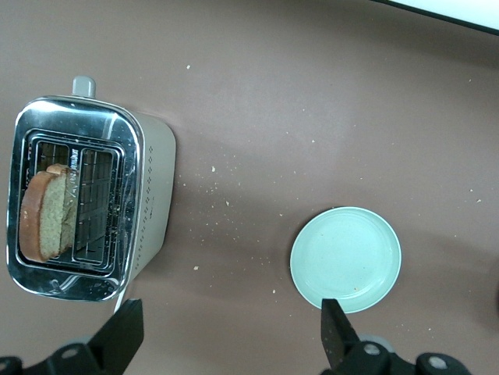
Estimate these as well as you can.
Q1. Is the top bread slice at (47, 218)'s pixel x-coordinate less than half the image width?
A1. yes

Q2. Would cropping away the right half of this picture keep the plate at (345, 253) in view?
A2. no

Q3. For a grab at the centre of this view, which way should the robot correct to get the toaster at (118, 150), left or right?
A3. left

